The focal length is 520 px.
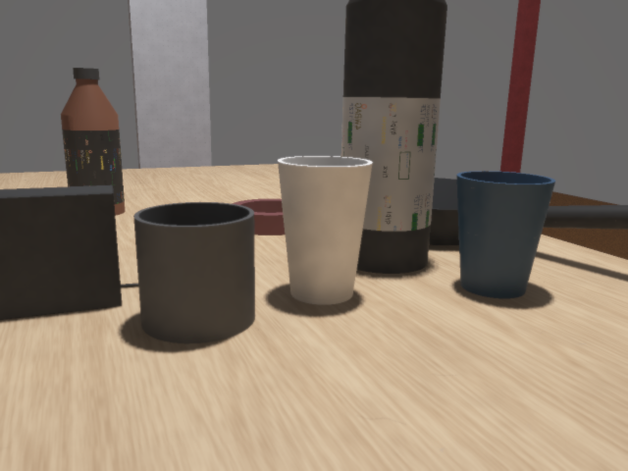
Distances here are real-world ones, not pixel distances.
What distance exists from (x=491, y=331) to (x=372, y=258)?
0.462 ft

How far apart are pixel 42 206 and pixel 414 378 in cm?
26.7

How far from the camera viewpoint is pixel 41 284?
36.4cm

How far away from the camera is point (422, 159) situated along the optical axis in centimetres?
45.5

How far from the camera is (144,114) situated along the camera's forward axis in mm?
2135

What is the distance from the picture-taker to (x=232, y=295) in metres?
0.336

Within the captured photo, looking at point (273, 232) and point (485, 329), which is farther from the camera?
point (273, 232)

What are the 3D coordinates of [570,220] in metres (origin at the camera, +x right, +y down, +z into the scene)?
(0.244, -0.014, 0.495)

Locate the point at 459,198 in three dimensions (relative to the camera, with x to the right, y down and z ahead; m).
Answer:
(0.118, -0.030, 0.423)

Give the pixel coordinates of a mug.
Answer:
(195, 271)

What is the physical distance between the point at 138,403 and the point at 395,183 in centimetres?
27.9

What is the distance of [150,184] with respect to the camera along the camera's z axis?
3.039ft

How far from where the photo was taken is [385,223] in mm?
462

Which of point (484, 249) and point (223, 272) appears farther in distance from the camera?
point (484, 249)

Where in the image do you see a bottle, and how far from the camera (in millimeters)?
(92,137), 644 millimeters

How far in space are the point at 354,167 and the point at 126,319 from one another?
0.194 meters

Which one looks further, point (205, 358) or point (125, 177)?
point (125, 177)

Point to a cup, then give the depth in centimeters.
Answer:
(323,224), 37.6 centimeters

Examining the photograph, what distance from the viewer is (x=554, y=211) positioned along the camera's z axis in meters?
0.509

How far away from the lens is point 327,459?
227mm
